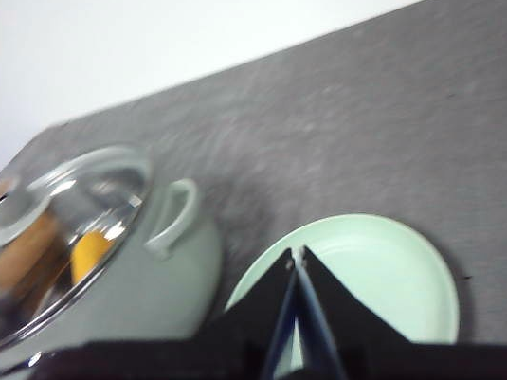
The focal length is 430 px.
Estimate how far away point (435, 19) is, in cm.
63.8
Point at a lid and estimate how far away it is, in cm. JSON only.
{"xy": [58, 210], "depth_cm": 47.1}
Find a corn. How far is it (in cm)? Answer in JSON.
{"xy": [89, 255], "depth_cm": 43.2}
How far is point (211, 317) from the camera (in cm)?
42.4
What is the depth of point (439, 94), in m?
0.51
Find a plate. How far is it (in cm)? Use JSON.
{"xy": [385, 273], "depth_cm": 36.8}
